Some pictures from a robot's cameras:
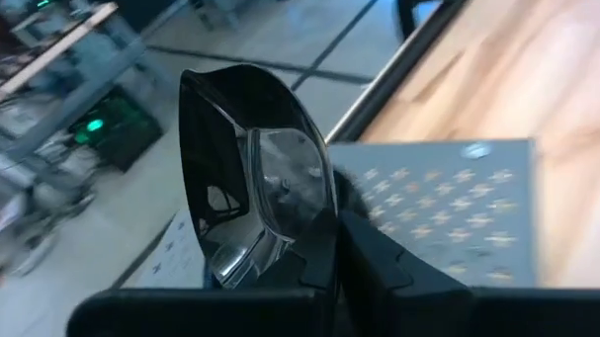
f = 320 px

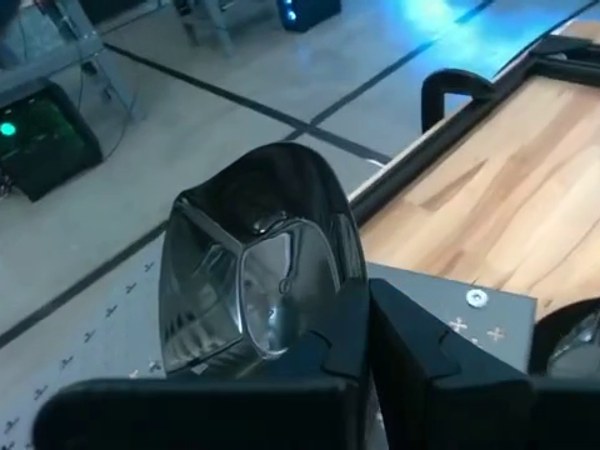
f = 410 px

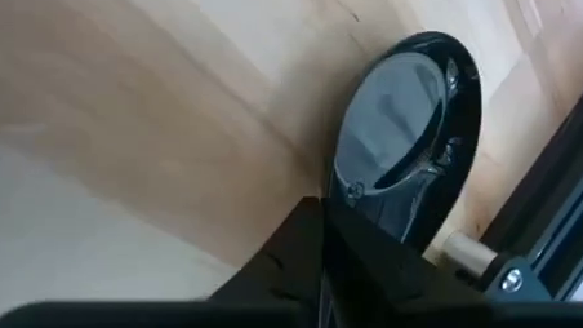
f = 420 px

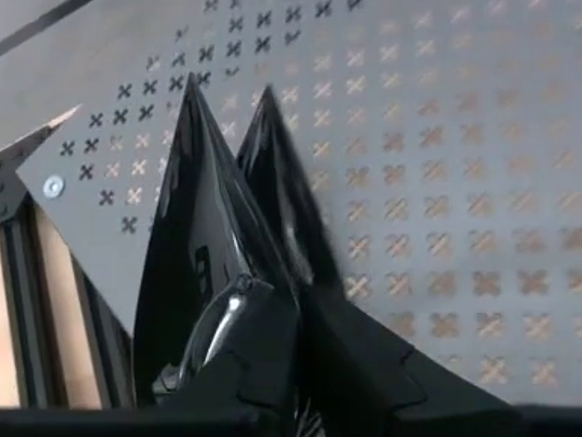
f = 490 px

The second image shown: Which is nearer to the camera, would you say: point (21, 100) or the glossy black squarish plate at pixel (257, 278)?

The glossy black squarish plate at pixel (257, 278), by the look of it.

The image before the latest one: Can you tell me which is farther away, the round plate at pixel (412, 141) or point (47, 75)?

The round plate at pixel (412, 141) is further away.

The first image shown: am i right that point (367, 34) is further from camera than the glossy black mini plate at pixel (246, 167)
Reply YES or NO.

YES

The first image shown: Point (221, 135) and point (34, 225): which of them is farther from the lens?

It's point (34, 225).

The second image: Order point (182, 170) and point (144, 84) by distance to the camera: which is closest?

Point (182, 170) is nearer the lens.

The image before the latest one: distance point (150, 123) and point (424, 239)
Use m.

About 0.1 meters.

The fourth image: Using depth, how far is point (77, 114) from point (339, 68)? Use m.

Just about 0.1 meters.

